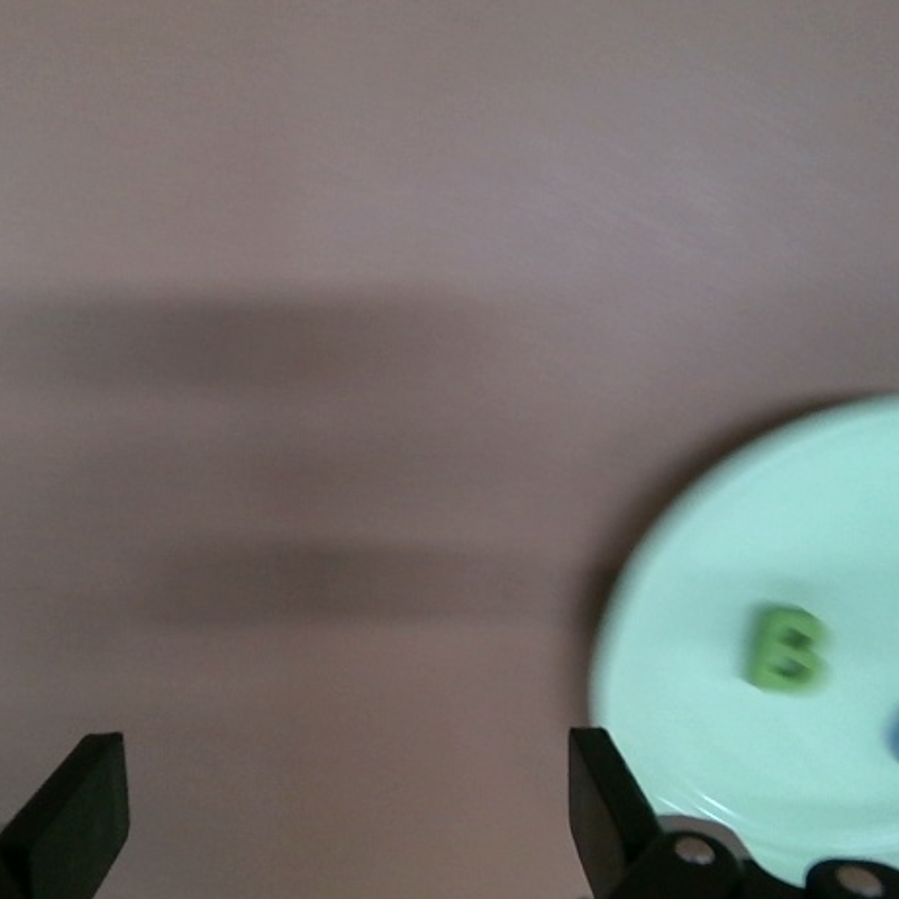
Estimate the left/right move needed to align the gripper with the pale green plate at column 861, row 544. Close to 0.174 metres right.
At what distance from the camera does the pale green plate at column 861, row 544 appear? I'd say 0.261 metres.
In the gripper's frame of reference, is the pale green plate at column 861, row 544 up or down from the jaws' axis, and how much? Shift 0.022 metres up.
